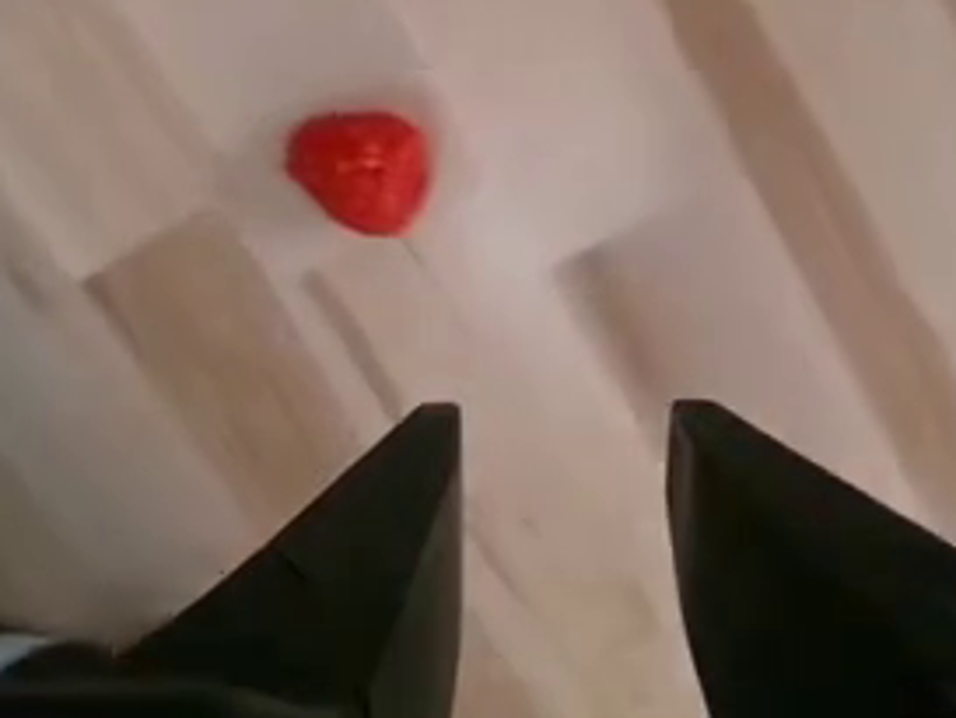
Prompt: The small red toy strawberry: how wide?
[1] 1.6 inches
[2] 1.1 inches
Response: 2

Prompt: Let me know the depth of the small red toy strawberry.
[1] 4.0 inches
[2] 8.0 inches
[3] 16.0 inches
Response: 2

